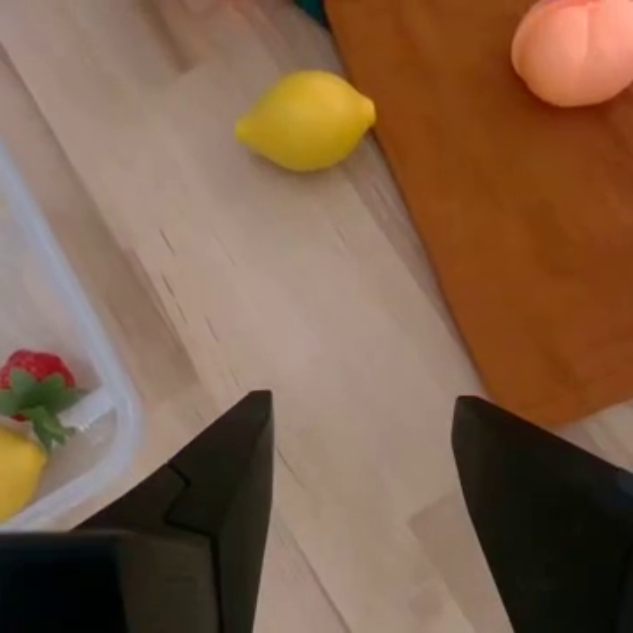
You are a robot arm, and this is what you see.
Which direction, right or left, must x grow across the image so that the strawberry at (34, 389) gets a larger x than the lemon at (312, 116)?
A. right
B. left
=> B
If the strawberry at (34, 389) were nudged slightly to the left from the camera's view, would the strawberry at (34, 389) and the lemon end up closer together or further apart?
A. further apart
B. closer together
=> A
